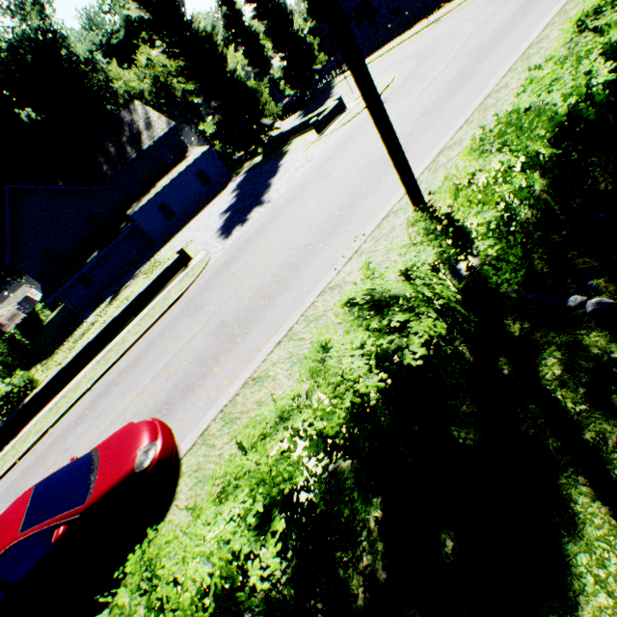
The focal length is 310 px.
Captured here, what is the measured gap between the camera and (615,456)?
2803 millimetres

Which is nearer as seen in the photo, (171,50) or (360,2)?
(171,50)

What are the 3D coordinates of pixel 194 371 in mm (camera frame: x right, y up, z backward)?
(-3177, -1756, -8578)

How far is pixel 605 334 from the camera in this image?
345 cm

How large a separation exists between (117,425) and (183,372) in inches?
103

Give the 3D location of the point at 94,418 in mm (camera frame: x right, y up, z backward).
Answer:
(-7219, -3732, -10430)

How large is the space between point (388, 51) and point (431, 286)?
34252 mm

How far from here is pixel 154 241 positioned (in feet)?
105

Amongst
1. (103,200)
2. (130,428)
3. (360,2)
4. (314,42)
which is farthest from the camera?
(314,42)

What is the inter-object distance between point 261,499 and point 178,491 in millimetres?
4124

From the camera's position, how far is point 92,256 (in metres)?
27.3

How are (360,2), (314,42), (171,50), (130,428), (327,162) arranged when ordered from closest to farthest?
(130,428)
(327,162)
(171,50)
(360,2)
(314,42)

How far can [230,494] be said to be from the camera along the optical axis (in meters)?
2.93

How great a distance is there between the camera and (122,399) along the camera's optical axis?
10.1 meters

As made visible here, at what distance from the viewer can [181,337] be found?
1077 cm

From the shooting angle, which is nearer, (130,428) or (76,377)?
(130,428)

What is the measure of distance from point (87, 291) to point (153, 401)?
96.5ft

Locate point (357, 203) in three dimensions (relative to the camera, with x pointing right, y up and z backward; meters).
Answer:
(1.54, 3.31, -9.77)

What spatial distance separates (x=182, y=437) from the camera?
686 centimetres

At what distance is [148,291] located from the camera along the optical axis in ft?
54.1

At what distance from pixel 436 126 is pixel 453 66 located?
20.1 ft

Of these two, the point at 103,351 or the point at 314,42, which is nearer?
the point at 103,351

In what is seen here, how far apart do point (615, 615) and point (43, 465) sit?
553 inches
